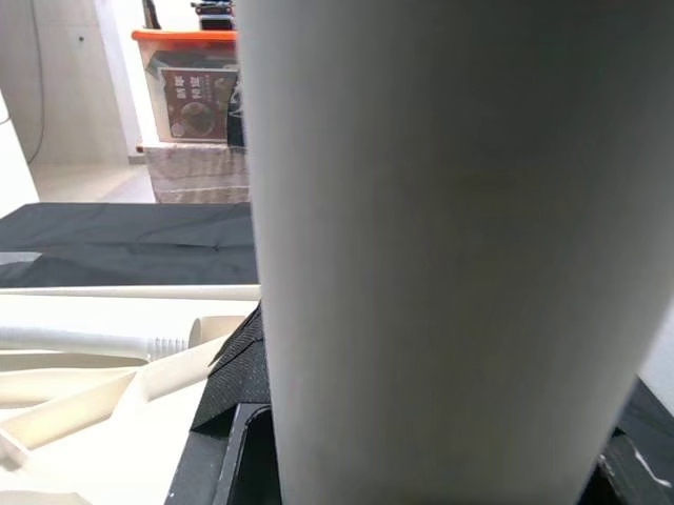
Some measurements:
What's the distance to the thick white leg at (453, 254) from the camera position (centimeters)? Roughly is fine.

4 cm

If you measured straight from the spot at pixel (434, 192) to the spot at pixel (172, 369) with a ruler, what would you get (centimeters)? Roughly is fine.

34 cm

How far does the camera sit from the spot at pixel (521, 480) (centimeters)? Roughly is fine.

5 cm

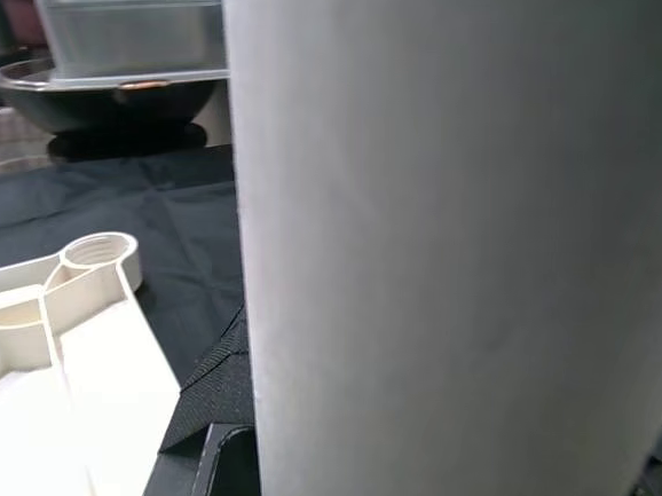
What's the distance to the leg at (448, 246) from the camera position (centimeters)? Roughly is fine.

4 cm

If you measured straight from the leg at (448, 246) to the spot at pixel (10, 220) with a ruler, what would you get (centimeters)? Roughly is fine.

47 cm

How far does the camera sit from the spot at pixel (24, 403) (centimeters)? Roughly is fine.

24 cm

